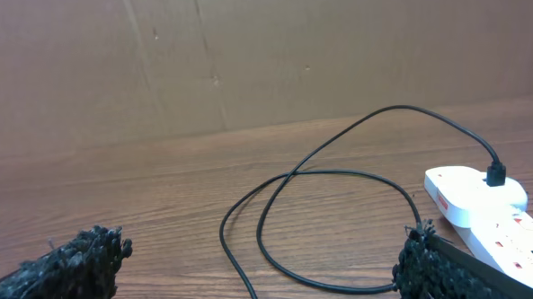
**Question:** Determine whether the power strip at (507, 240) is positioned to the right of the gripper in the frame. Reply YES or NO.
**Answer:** YES.

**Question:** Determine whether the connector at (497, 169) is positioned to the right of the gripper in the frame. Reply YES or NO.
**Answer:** YES.

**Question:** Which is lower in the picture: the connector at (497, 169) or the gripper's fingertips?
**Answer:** The gripper's fingertips.

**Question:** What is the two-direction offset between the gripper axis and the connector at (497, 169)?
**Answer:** 21.5cm to the right, 6.8cm down.

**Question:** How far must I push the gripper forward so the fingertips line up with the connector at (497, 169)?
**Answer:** 16.1cm.

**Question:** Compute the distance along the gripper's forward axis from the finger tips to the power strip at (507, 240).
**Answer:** 12.7cm.

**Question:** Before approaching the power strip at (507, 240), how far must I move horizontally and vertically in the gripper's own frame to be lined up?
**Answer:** 21.7cm to the right, 12.1cm down.

